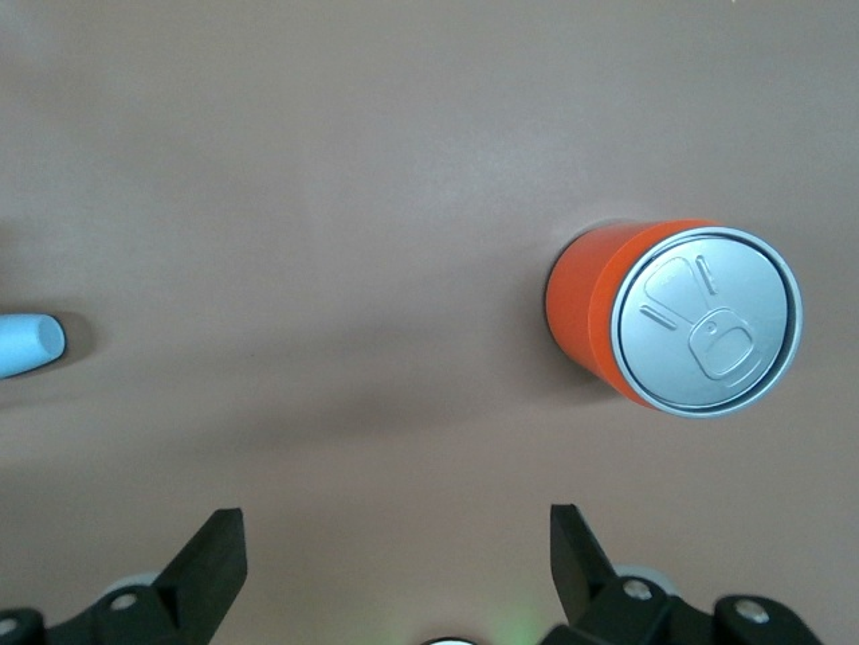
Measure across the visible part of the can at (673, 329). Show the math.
Physical size: about 16.6 cm
Opposite edges: (673, 221), (673, 414)
Apparent size = 414 - 221 = 193 px
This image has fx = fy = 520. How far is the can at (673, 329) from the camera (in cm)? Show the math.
Distance = focal length * physical size / apparent size = 520 * 16.6 / 193 = 44.7 cm
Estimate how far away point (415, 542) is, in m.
0.672
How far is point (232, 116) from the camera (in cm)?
58.8
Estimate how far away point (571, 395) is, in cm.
64.8
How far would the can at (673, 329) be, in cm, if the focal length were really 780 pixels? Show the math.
Distance = focal length * physical size / apparent size = 780 * 16.6 / 193 = 67.1 cm
